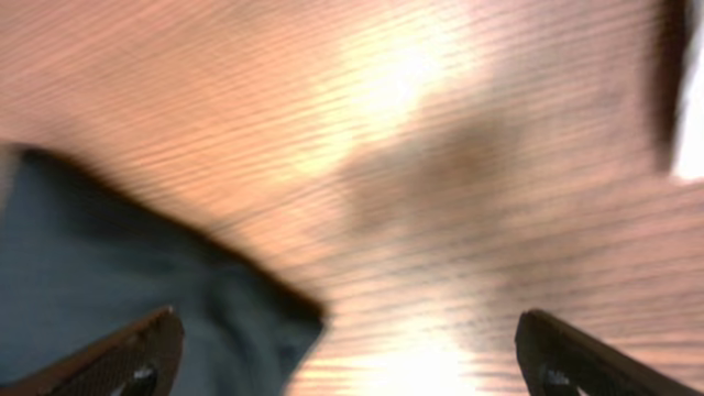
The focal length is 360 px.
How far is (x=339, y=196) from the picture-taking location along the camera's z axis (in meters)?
0.193

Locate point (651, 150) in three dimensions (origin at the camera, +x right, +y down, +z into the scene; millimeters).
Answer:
(131, -20, 153)

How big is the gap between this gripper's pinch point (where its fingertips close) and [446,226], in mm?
103

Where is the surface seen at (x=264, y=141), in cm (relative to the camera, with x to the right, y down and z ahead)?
(-4.7, -3.0, 19.7)

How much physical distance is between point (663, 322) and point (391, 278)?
0.130m

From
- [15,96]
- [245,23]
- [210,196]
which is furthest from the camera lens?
[15,96]

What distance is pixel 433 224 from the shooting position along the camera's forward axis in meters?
0.184

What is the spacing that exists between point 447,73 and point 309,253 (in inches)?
4.73

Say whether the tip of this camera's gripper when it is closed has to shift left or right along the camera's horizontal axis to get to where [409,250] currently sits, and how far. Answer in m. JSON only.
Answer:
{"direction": "right", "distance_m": 0.033}

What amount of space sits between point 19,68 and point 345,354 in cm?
27.7

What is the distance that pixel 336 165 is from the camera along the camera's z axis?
0.190 m

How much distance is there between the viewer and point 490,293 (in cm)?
18.4

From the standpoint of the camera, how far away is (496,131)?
0.548 ft

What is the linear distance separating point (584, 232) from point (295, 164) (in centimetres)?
14.8

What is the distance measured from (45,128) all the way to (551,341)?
0.989 ft

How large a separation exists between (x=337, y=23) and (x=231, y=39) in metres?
0.059

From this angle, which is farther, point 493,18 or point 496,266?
point 496,266

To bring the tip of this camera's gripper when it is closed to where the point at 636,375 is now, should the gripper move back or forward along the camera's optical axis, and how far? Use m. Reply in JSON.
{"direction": "back", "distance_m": 0.036}

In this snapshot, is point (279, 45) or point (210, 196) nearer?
point (279, 45)

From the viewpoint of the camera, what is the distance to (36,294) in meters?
0.251

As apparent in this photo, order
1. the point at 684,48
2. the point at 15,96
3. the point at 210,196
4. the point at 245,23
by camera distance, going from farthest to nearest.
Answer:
the point at 15,96 → the point at 210,196 → the point at 245,23 → the point at 684,48

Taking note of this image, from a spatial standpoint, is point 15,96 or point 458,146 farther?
point 15,96

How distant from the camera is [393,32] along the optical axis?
0.169 m

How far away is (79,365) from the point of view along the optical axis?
2.43 inches

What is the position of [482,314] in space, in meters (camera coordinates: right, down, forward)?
(0.071, 0.062, 0.188)

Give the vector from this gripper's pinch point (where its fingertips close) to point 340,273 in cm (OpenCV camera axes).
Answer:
(-0.5, 0.9, 10.9)

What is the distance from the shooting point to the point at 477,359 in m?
0.194
